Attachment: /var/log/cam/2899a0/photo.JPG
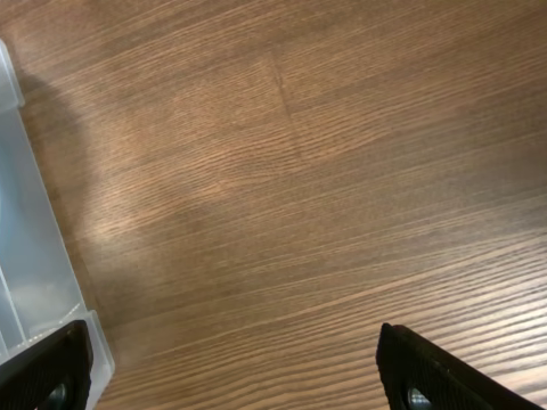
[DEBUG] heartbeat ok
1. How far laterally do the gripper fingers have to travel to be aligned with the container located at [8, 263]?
Left by 6.7 inches.
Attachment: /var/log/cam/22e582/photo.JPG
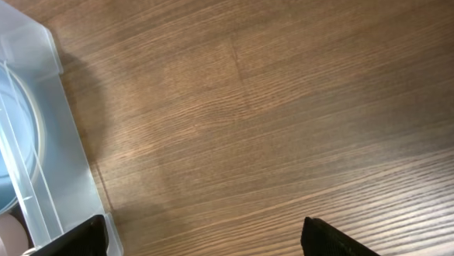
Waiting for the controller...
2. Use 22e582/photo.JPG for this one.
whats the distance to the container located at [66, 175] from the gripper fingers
10.5 inches.
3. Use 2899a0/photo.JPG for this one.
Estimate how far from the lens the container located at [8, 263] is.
10.3 inches.
